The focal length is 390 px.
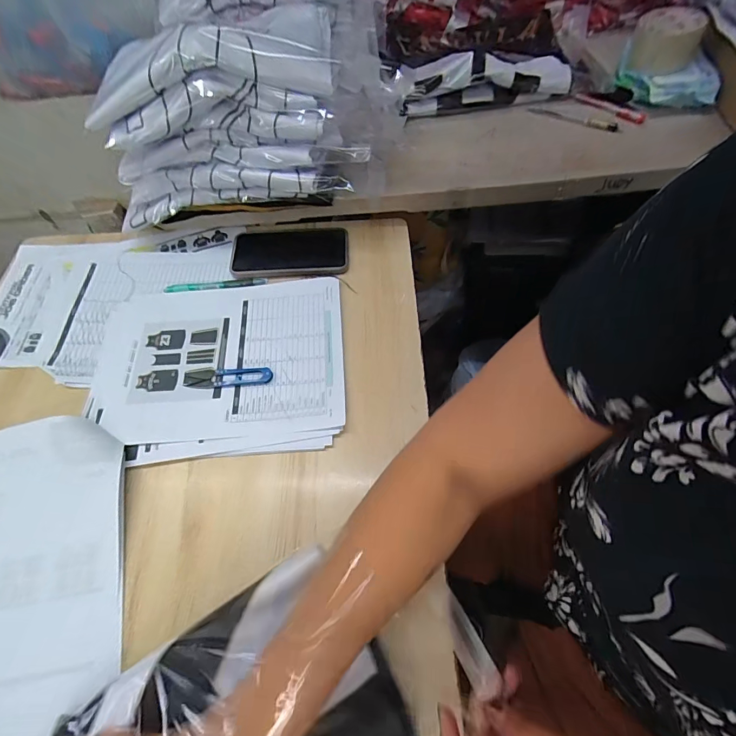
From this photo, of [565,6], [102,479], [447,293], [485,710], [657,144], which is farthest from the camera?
[447,293]

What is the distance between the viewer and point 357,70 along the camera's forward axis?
499mm

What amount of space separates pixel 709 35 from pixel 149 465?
91.2 cm

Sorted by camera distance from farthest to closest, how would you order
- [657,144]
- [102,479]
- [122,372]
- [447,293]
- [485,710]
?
[447,293] → [657,144] → [122,372] → [102,479] → [485,710]

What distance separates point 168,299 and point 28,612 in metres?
0.363

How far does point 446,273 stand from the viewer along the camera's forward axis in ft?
2.989

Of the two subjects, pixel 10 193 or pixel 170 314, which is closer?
pixel 170 314

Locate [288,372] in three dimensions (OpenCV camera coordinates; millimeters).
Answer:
(-96, 5, 471)

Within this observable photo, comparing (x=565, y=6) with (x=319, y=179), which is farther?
(x=565, y=6)

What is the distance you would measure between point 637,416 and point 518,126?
0.561 meters

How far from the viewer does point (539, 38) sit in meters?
0.636

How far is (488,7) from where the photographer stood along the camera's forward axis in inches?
26.75

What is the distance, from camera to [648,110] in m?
0.566

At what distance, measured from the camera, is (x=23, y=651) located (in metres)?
0.344

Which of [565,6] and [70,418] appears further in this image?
[565,6]

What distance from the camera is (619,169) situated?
523mm

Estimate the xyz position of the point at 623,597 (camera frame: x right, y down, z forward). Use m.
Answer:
(0.158, 0.142, 0.241)

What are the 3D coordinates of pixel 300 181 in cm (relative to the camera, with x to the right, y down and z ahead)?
(-8.6, -23.6, 49.2)

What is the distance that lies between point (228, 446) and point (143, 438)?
96 millimetres

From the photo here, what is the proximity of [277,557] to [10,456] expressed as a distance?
0.309m

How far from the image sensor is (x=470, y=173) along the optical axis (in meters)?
0.542

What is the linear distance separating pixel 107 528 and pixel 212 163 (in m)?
0.432

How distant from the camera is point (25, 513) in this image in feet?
1.288
